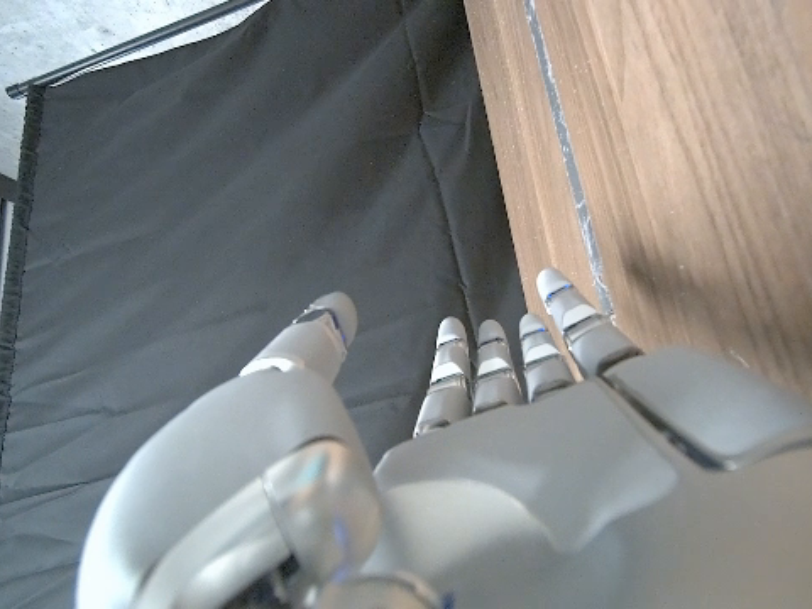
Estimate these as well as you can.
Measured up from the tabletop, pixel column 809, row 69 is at 0.000 m.
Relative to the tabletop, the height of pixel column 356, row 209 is 0.222 m.
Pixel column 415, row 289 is 0.148 m above the tabletop.
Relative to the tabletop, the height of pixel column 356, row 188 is 0.219 m.
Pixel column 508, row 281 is 0.015 m above the tabletop.
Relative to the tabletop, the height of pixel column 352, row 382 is 0.254 m.
